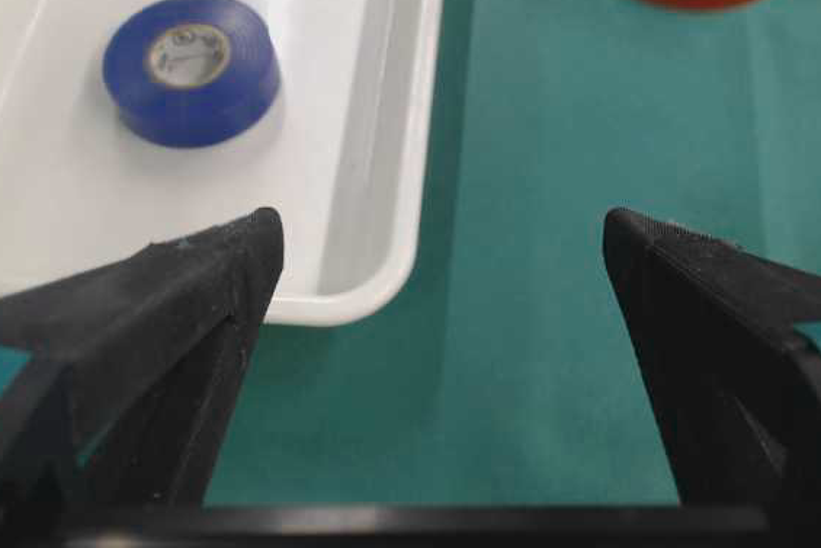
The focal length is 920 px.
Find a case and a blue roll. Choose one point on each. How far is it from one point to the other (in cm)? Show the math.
Case: pixel (374, 141), depth ≈ 40.9 cm
Blue roll: pixel (192, 69), depth ≈ 41.9 cm
Offset in the image plane ≈ 9.0 cm
Depth offset = 41.9 - 40.9 = 1.0 cm
Total distance = √(offset in the image plane² + depth offset²) = √(9.0² + 1.0²) = 9.1 cm
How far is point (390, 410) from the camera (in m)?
0.343
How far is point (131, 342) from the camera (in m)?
0.106
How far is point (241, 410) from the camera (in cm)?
34.5
